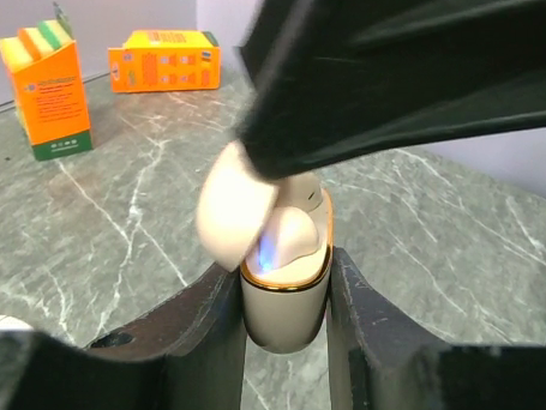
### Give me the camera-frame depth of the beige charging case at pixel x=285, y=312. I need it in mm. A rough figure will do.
Around 115 mm

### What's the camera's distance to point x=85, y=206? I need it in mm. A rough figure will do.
Around 527 mm

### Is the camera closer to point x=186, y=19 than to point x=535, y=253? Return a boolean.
False

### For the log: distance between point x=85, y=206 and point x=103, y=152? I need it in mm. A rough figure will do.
Around 105 mm

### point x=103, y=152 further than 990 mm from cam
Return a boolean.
False

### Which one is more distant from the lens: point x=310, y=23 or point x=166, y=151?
Point x=166, y=151

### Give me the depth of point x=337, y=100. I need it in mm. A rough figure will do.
Around 94 mm

